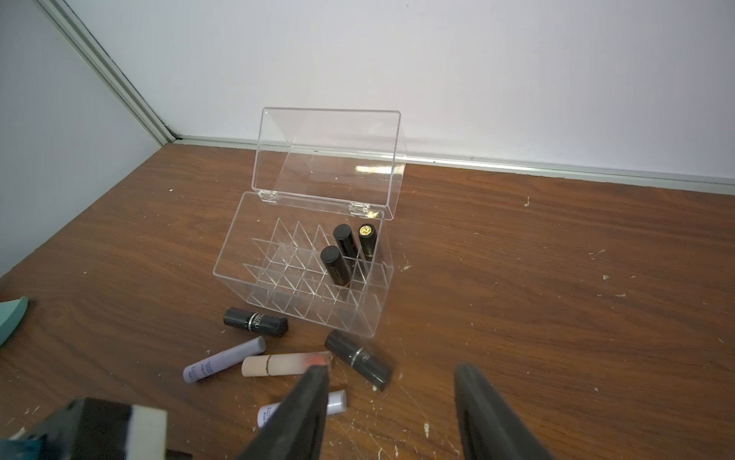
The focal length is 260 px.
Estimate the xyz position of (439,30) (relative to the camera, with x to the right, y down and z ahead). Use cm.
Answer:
(7.8, -23.9, 33.1)

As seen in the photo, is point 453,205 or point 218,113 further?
point 218,113

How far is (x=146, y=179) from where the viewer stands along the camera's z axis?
1.884 feet

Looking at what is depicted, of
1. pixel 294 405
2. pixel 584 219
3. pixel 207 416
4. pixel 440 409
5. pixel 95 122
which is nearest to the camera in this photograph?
pixel 294 405

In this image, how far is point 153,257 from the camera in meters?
0.425

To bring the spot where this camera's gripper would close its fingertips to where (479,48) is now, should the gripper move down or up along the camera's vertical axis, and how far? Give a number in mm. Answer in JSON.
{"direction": "up", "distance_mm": 269}

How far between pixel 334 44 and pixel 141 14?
36.0cm

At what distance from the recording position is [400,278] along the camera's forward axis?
0.333 meters

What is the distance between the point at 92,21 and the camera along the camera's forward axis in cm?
48.1

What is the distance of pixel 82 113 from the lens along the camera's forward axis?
0.519m

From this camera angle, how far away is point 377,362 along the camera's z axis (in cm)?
26.4

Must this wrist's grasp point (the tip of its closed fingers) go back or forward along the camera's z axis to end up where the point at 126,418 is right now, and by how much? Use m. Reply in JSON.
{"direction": "forward", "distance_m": 0.035}

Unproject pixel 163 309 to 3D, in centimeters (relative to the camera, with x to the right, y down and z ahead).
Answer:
(-30.4, 10.5, 35.9)

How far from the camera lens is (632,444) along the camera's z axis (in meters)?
0.214

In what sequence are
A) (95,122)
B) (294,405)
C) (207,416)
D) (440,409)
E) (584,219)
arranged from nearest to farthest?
1. (294,405)
2. (440,409)
3. (207,416)
4. (584,219)
5. (95,122)

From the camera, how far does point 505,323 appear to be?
285mm

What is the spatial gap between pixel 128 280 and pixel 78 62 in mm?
436

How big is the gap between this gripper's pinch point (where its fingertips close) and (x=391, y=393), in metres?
0.193

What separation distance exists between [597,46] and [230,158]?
65.7 cm

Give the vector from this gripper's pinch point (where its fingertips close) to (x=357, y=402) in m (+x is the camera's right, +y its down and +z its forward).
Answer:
(-0.023, 0.111, 0.162)

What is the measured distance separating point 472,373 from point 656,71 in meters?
0.412

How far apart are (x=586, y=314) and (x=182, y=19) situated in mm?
708

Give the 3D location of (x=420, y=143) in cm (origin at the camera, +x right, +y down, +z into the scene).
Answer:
(7.7, -14.7, 47.1)

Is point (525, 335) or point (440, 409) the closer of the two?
point (440, 409)

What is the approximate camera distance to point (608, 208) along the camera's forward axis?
0.365m

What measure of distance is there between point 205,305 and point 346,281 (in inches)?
8.28

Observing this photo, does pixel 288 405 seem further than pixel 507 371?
No
